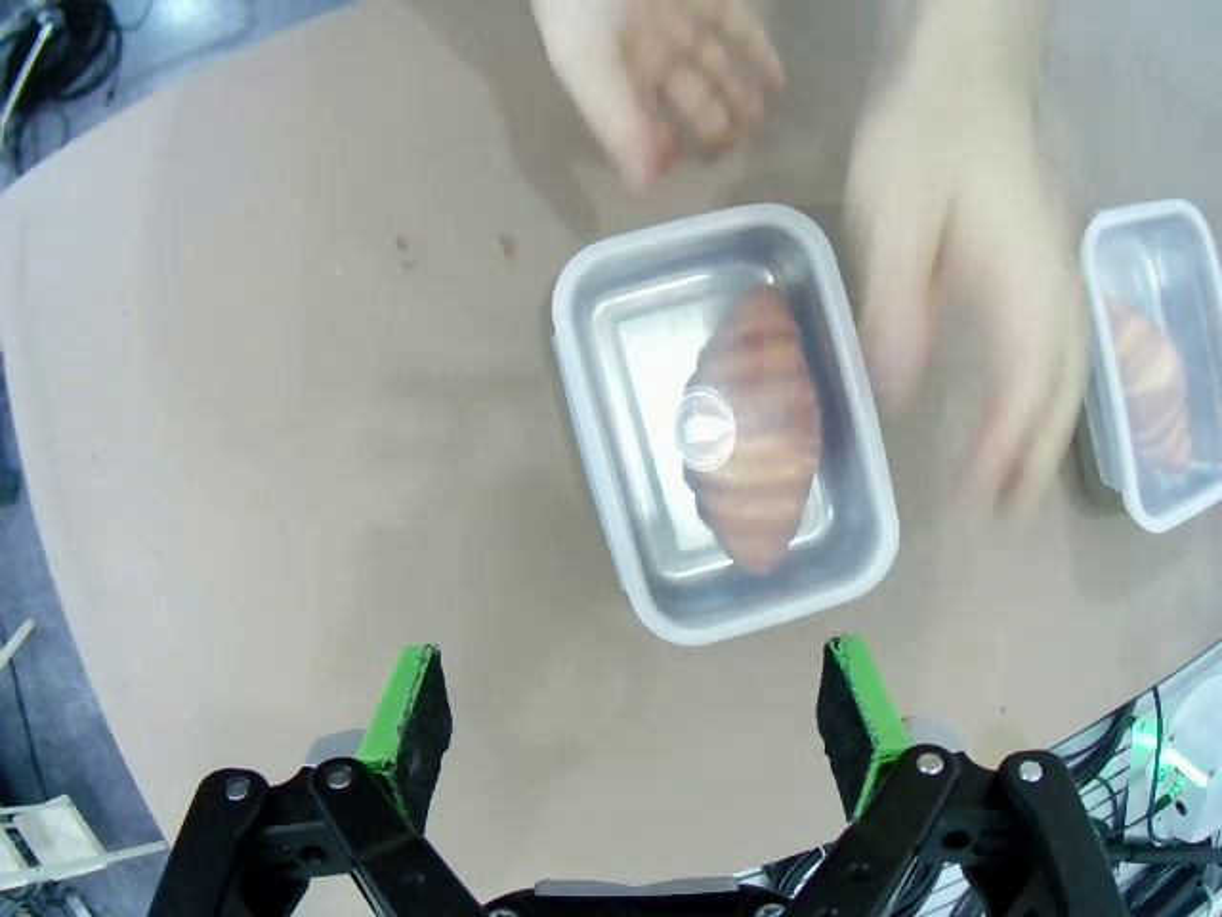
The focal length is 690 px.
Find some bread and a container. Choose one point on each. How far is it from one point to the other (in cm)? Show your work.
Bread: pixel (753, 362), depth: about 32.7 cm
Container: pixel (642, 297), depth: about 35.6 cm
Gap across the image: about 6.5 cm
Depth gap = 35.6 - 32.7 = 2.9 cm
Straight-line distance = sqrt(gap across the image^2 + depth gap^2) = sqrt(6.5^2 + 2.9^2) = 7.1 cm
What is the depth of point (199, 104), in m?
0.336
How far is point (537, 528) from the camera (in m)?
0.369
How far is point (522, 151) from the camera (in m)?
0.346
